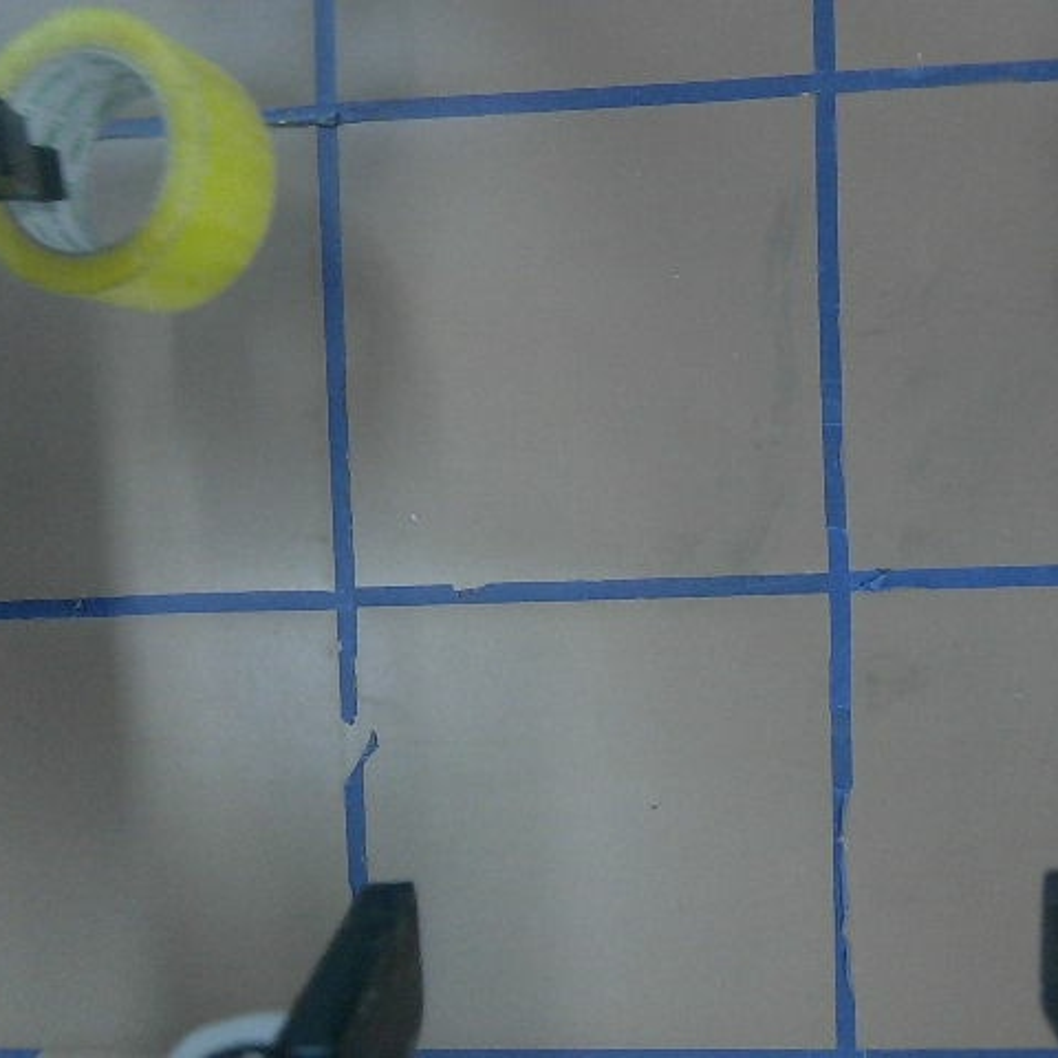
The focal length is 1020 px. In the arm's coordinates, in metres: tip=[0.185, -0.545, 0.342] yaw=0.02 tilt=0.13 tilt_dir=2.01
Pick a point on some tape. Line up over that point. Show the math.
Tape: pixel (82, 65)
Where the gripper would land: (717, 662)
Offset right in the picture ≈ -0.249 m
Offset up in the picture ≈ 0.255 m
Picture right, in the arm's axes = (cos(yaw), sin(yaw)) = (cos(0.02), sin(0.02)) = (1.000, 0.020)
Picture up, in the arm's axes = (-sin(yaw), cos(yaw)) = (-0.020, 1.000)
Move = offset right * picture right + offset up * picture up = -0.249 * (1.000, 0.020) + 0.255 * (-0.020, 1.000) = (-0.254, 0.250) m
New position = tip + move = (0.185, -0.545) + (-0.254, 0.250) = (-0.069, -0.295) m
Distance to move = sqrt((-0.254)^2 + 0.250^2) = 0.356 m
Lined up already (within 0.02 m)? 0.356 >= 0.02, so no
